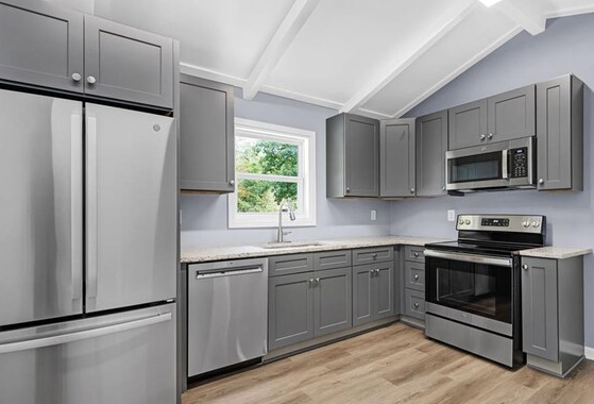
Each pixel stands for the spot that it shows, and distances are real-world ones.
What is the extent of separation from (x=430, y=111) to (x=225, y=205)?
109 inches

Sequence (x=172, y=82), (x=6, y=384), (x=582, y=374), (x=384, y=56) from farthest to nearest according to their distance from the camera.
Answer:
(x=384, y=56) > (x=582, y=374) > (x=172, y=82) > (x=6, y=384)

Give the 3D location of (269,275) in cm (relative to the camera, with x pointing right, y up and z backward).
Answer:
(-23, -61, -276)

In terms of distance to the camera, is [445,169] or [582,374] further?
[445,169]

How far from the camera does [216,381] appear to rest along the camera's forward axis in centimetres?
248

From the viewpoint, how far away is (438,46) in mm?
3355

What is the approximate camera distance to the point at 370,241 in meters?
3.62

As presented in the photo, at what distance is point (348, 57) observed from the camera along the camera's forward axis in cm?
338

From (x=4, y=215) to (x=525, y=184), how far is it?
3598 mm

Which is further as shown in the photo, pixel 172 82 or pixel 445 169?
pixel 445 169

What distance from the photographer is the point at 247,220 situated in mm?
3443

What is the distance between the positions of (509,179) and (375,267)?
147 centimetres

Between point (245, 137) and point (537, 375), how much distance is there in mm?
3243

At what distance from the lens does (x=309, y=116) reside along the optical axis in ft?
12.8

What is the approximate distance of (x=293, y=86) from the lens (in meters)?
3.61

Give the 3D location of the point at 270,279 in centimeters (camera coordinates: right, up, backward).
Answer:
(-22, -64, -276)

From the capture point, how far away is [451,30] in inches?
122

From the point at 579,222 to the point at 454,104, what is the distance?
1.77m

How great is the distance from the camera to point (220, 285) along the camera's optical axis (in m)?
2.47

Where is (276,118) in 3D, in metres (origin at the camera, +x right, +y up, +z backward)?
(-0.22, 0.89, -3.64)

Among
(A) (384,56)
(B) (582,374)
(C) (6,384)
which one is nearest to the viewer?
(C) (6,384)

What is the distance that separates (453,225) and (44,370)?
3.80 metres

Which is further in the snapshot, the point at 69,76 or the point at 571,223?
the point at 571,223
